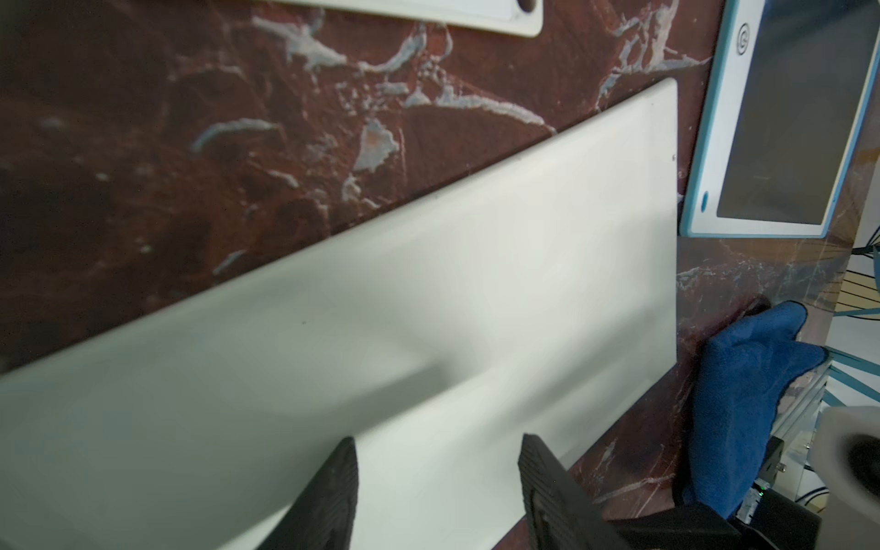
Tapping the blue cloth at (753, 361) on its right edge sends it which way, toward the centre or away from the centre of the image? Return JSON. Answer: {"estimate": "toward the centre"}
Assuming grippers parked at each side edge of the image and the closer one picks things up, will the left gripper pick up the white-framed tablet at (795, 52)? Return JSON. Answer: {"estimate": "no"}
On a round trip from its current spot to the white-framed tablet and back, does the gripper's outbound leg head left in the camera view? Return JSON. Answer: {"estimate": "no"}
